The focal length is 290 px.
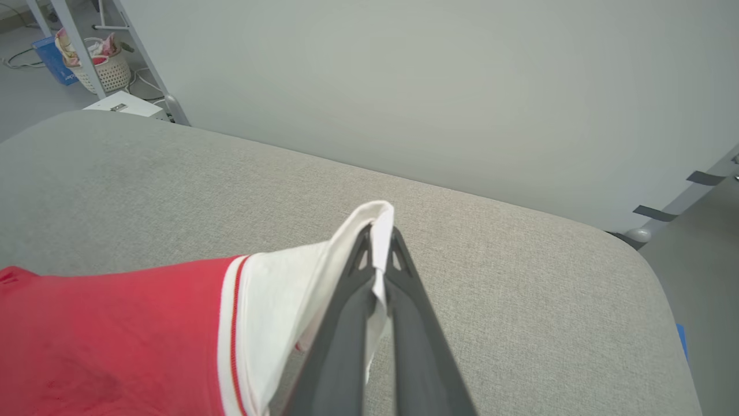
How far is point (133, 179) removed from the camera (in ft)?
1.284

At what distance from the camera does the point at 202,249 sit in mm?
318

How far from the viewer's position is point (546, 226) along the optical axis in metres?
0.374

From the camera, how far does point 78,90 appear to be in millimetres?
1311

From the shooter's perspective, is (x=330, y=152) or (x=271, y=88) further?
(x=330, y=152)

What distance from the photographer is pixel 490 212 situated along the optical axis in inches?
15.15

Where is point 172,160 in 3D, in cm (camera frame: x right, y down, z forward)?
(-29.5, -6.9, 42.4)

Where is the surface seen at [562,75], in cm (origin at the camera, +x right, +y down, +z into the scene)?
(27.2, -18.2, 38.6)

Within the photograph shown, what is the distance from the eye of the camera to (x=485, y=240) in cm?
34.6

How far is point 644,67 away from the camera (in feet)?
1.119

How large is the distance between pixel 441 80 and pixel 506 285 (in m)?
0.328

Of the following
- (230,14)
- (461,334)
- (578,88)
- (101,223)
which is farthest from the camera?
(230,14)

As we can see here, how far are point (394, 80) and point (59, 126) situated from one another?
62.1cm

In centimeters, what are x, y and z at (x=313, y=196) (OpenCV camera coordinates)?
(-7.4, -1.3, 38.4)

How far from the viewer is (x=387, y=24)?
427mm

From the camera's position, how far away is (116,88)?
50.37 inches

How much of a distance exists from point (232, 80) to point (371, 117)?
0.345m

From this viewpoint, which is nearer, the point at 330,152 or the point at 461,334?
the point at 461,334

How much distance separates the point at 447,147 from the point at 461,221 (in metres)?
0.223

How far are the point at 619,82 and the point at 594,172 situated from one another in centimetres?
15.7

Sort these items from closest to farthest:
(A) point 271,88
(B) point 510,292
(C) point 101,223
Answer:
(B) point 510,292, (C) point 101,223, (A) point 271,88

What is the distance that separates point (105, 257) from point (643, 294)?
618 millimetres

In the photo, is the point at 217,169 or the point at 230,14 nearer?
the point at 217,169
